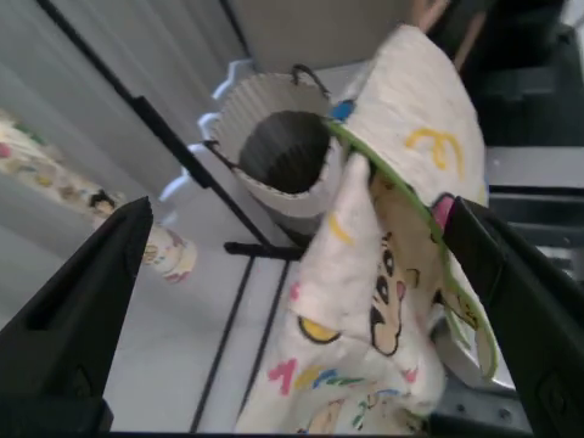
At what distance from the camera does pixel x=33, y=267 appear? (Unit: centimetres) Answer in JSON. -> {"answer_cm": 123.6}
How do pixel x=132, y=140 and pixel x=13, y=43 compare, which is closer to the camera? Answer in JSON. -> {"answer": "pixel x=13, y=43"}
Tell me the distance from the viewpoint to pixel x=532, y=179. (Unit: centimetres) Answer in JSON. -> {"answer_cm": 42.8}
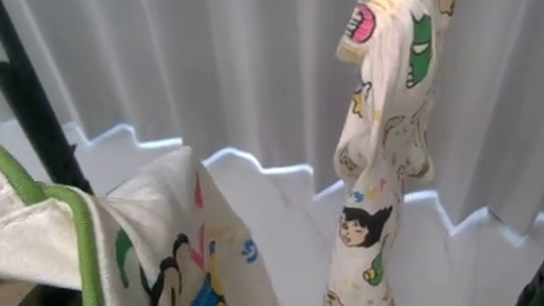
At what distance from the camera does pixel x=228, y=118 appear? (Unit: centimetres) Answer in JSON. -> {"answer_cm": 150.6}
How do pixel x=248, y=69 and pixel x=36, y=100 compare, which is closer to the camera? Answer in JSON. -> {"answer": "pixel x=36, y=100"}
Tell me the distance from the viewpoint to pixel x=98, y=118. (Unit: centimetres) Answer in JSON. -> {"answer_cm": 166.3}
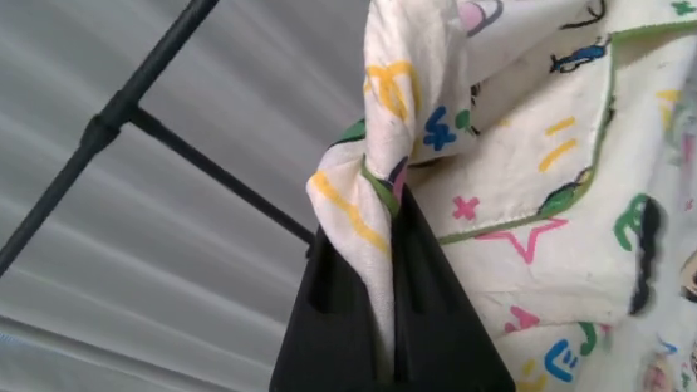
At what distance from the camera does pixel x=284, y=299 appear? (Unit: centimetres) Answer in JSON. -> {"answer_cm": 154.7}
How do pixel x=70, y=102 and pixel x=209, y=273 compare, which is closer to the camera? Answer in JSON. -> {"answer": "pixel x=70, y=102"}
Tell me the distance from the viewpoint to pixel x=314, y=43. (Unit: centimetres) Answer in JSON. -> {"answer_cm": 116.0}
